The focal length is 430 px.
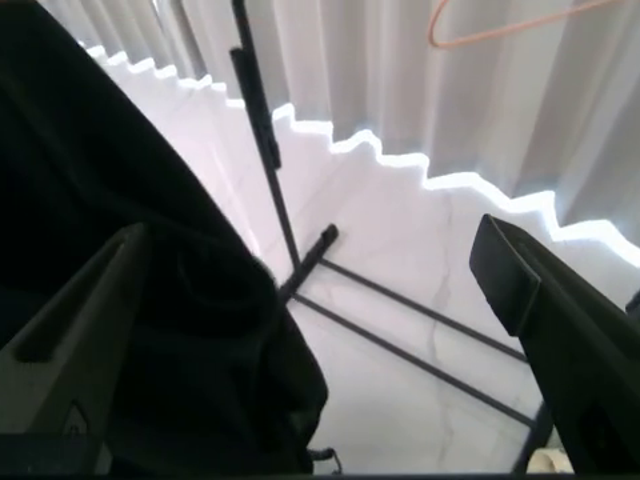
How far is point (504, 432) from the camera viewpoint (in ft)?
3.339

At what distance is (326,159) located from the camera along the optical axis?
5.076 feet

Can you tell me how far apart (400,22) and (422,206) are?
0.537 meters

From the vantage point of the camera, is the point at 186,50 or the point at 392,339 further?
the point at 186,50

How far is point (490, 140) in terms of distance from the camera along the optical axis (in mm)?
1347

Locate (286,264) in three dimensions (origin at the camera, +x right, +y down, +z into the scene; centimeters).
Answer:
(-10.7, 7.5, 132.4)

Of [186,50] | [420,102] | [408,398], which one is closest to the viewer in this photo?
[408,398]

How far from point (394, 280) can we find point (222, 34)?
118.1 cm

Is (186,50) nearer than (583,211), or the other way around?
(583,211)

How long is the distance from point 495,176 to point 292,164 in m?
0.668

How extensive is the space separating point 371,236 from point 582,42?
702mm

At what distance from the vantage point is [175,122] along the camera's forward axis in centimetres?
177.1

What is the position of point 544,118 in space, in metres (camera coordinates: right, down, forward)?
(0.574, -0.314, 1.154)

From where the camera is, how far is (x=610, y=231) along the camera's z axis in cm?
125.8

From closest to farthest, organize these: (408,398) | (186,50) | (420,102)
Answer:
(408,398) → (420,102) → (186,50)

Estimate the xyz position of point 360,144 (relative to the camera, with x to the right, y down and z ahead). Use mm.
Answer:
(142, -343, 1563)

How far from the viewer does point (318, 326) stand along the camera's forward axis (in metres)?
1.210

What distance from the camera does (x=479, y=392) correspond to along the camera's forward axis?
3.523 ft

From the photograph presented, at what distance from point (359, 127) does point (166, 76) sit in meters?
0.997

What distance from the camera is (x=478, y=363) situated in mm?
1112

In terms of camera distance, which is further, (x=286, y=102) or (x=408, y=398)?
(x=286, y=102)

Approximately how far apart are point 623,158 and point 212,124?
1.358m

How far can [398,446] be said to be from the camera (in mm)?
1026
